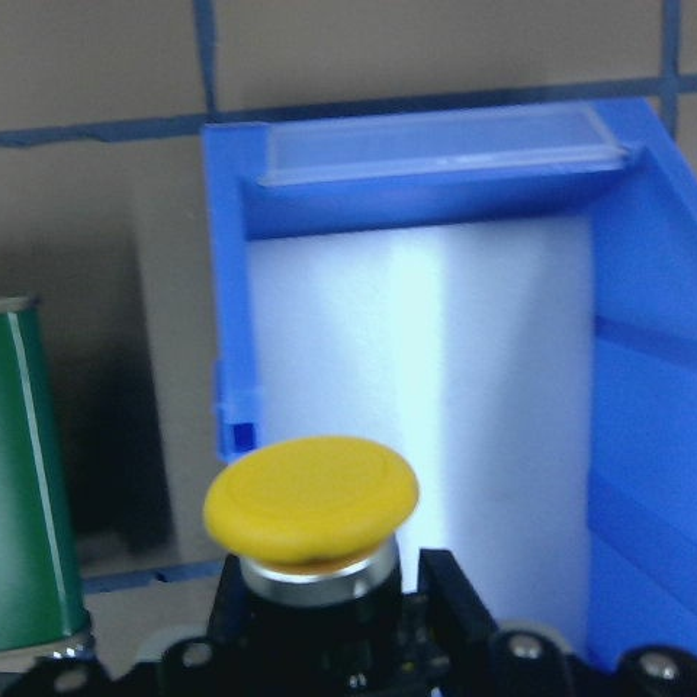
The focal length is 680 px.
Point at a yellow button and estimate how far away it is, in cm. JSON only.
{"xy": [301, 501], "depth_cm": 13.1}
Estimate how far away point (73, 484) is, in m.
0.364
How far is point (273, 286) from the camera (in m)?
0.321
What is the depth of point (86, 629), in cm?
31.1
